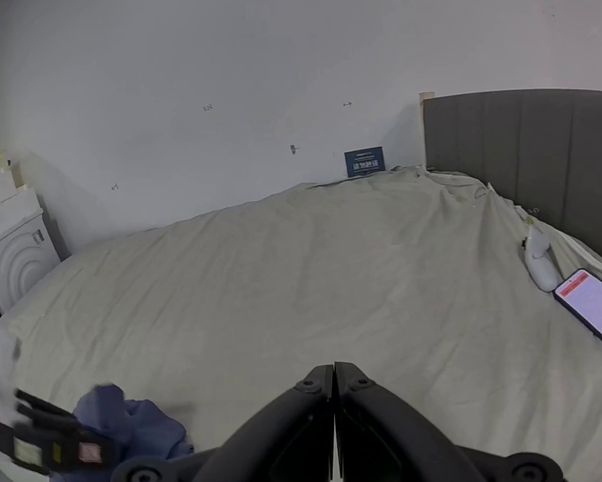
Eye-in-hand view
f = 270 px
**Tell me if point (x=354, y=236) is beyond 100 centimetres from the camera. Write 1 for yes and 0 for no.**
0

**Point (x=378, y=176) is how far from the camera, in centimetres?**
106.7 centimetres.

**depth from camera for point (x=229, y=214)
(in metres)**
1.054 metres.

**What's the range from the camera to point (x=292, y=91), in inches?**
42.3 inches.

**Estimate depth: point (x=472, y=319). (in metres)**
0.306 metres.

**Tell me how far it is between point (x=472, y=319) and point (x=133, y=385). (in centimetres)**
52.2 centimetres.

